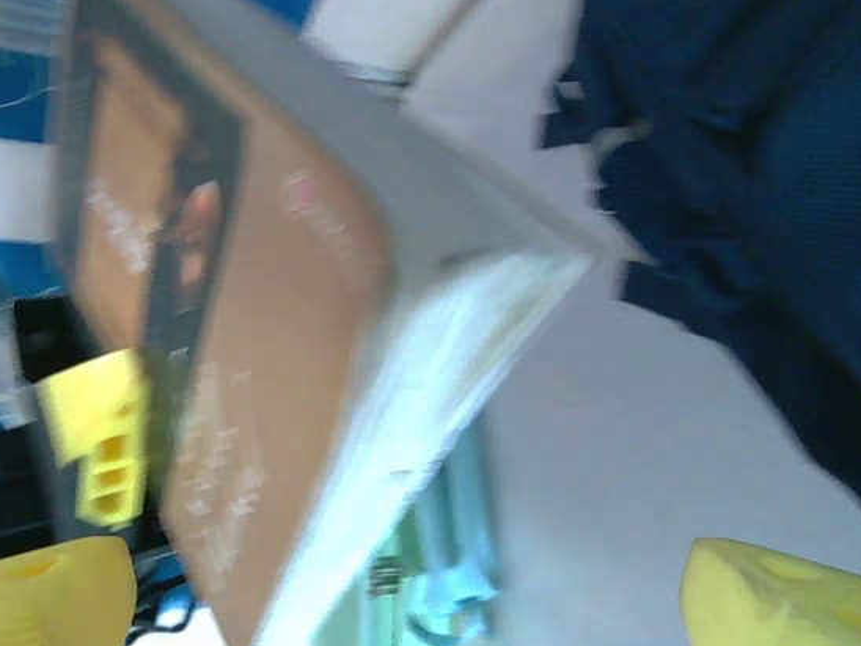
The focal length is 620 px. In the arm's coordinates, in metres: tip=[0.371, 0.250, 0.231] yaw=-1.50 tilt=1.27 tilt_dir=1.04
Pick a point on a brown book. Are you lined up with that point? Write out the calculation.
Brown book: at (269, 286)
Going straight down, the gripper lands: right of the image
Gap right in the image ≈ -0.040 m
Gap up in the image ≈ 0.050 m
Image right, in the arm's axes = (cos(yaw), sin(yaw)) = (cos(-1.50), sin(-1.50)) = (0.071, -0.997)
Image up, in the arm's axes = (-sin(yaw), cos(yaw)) = (0.997, 0.071)
Move = gap right × image right + gap up × image up = -0.040 × (0.071, -0.997) + 0.050 × (0.997, 0.071) = (0.047, 0.043) m
Target = tip + move = (0.371, 0.250) + (0.047, 0.043) = (0.418, 0.293) m
Distance to move = √(0.047² + 0.043²) = 0.064 m
Lined up (within 0.02 m)? 0.064 ≥ 0.02, so no
